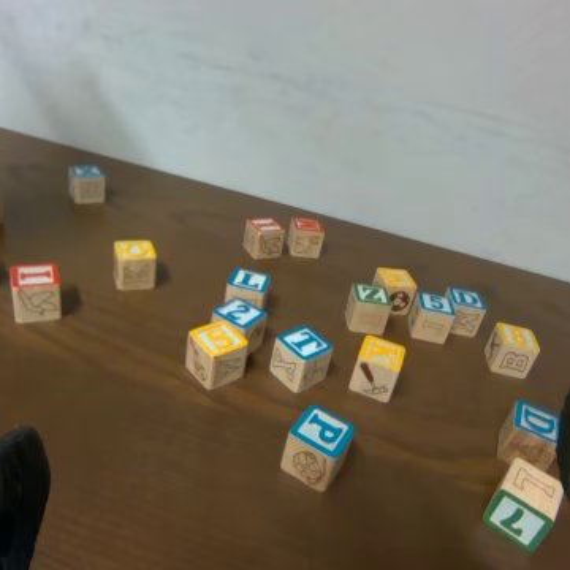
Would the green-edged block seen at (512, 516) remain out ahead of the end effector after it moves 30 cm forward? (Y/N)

N

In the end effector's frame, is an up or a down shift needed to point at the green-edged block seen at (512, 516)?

Down

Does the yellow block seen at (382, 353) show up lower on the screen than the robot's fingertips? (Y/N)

N

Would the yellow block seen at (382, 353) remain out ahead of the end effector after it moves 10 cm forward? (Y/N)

Y

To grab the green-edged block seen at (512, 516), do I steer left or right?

Right

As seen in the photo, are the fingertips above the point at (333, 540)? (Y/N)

Y

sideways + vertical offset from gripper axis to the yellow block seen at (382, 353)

58 mm right / 124 mm down

